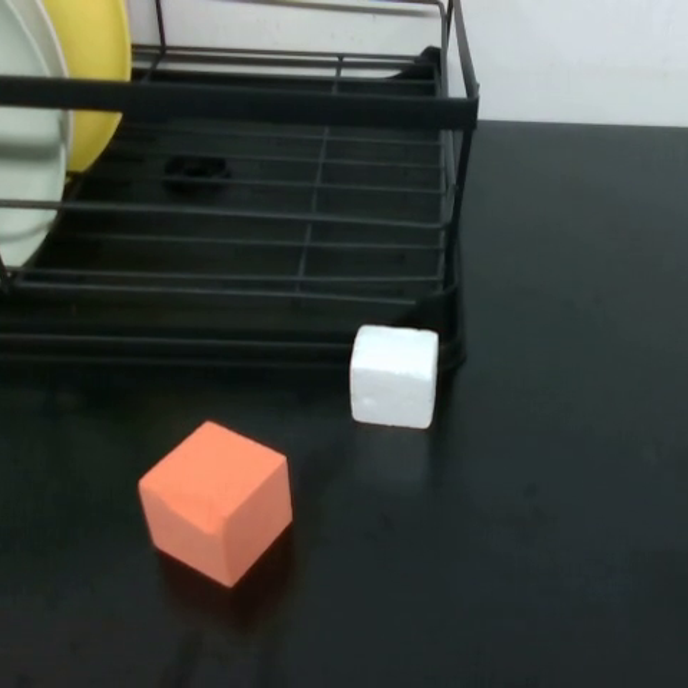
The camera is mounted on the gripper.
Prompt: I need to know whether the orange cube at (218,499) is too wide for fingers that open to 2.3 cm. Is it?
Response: yes

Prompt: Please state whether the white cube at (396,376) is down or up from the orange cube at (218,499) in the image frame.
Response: up

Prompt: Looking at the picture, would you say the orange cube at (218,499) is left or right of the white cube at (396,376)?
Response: left

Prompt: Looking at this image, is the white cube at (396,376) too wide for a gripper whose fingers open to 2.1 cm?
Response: yes

